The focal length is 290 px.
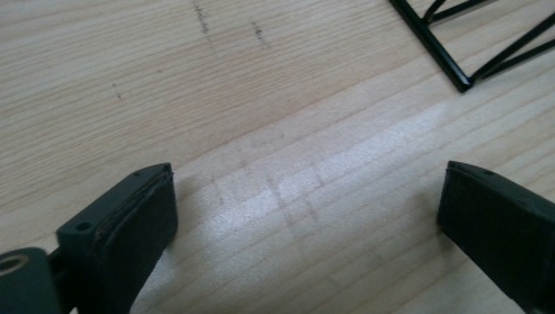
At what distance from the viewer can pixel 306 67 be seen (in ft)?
0.393

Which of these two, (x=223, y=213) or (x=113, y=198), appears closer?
(x=113, y=198)

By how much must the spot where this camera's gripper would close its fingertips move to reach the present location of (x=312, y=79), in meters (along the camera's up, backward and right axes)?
(0.040, -0.005, 0.005)

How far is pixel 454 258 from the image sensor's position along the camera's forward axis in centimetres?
9.6

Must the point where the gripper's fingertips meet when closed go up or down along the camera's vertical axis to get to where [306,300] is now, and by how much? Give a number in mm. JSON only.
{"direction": "down", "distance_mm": 40}

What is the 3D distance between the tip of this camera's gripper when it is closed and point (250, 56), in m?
0.055

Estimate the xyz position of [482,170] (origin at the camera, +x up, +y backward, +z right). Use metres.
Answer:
(-0.004, -0.076, 0.055)

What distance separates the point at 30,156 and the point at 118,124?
35mm

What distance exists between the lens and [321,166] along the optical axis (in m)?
0.107

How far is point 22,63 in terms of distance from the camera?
4.80 inches

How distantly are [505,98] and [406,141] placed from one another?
1.84 inches

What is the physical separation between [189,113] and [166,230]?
51 mm

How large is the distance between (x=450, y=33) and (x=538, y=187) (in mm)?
71

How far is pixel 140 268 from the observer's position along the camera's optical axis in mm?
70

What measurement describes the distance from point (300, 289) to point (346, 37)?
104mm

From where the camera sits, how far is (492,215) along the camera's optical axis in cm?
6.8

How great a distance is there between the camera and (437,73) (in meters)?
0.118

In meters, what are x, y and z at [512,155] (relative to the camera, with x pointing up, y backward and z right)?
(0.001, -0.107, 0.089)

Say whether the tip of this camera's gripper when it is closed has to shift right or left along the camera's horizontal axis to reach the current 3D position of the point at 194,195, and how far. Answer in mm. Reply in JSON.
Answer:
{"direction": "left", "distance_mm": 40}

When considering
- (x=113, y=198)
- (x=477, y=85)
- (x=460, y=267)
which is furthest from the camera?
(x=477, y=85)

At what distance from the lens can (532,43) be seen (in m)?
0.121

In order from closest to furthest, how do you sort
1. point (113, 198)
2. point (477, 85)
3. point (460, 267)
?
1. point (113, 198)
2. point (460, 267)
3. point (477, 85)

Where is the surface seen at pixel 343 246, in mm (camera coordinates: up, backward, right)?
(-31, -98, 23)

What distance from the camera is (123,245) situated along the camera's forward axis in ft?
0.206

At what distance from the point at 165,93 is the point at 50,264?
0.259ft

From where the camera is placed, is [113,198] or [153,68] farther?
[153,68]

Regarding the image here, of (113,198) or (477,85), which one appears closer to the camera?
(113,198)
